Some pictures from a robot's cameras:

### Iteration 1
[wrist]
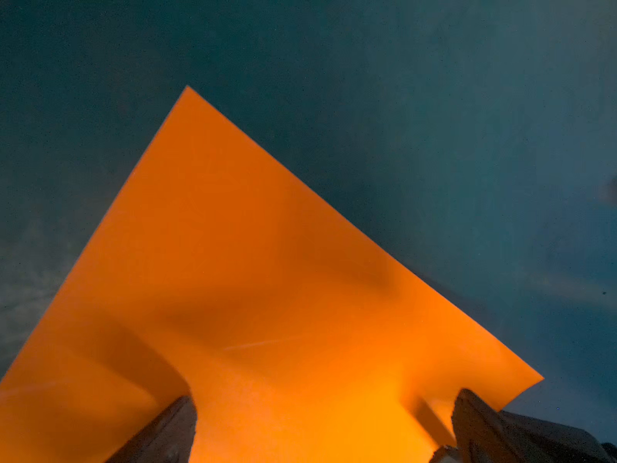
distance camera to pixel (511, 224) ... 147 mm
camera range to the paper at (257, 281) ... 96 mm

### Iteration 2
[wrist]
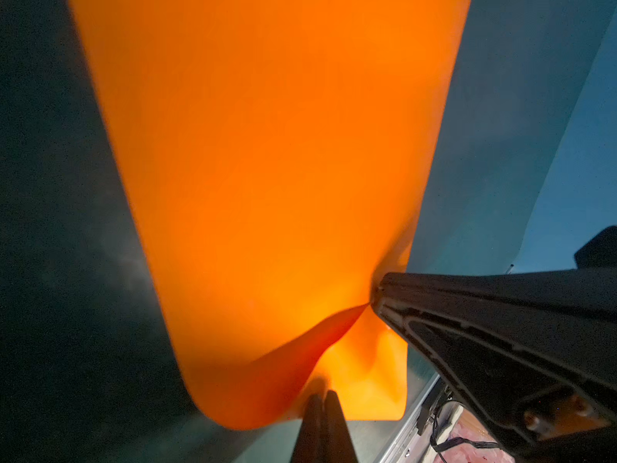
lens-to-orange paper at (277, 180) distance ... 56 mm
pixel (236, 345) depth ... 62 mm
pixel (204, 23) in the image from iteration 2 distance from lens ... 41 mm

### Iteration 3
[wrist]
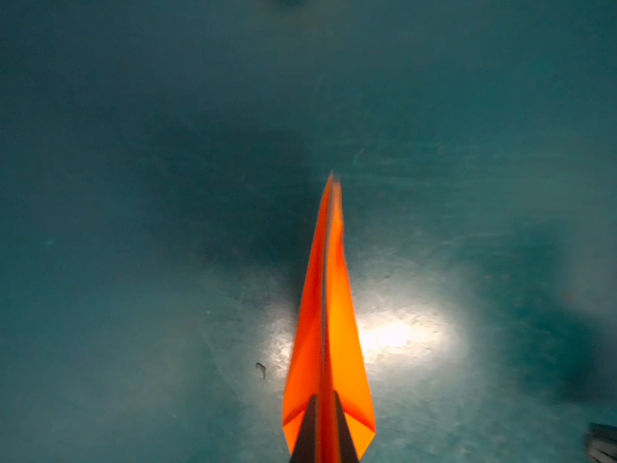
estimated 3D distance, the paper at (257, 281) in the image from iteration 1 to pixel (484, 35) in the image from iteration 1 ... 145 mm
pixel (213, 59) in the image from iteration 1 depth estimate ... 84 mm
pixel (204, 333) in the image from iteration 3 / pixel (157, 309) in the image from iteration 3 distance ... 27 mm
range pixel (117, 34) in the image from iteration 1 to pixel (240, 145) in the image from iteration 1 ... 39 mm
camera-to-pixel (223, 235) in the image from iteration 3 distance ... 133 mm
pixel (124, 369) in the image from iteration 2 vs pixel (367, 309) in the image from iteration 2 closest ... pixel (124, 369) in the image from iteration 2
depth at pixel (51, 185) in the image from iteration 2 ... 36 mm
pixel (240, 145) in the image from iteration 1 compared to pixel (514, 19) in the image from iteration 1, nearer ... pixel (240, 145) in the image from iteration 1
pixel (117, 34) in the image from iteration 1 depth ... 76 mm
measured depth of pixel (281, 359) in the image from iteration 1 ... 103 mm
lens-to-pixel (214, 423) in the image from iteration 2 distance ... 68 mm
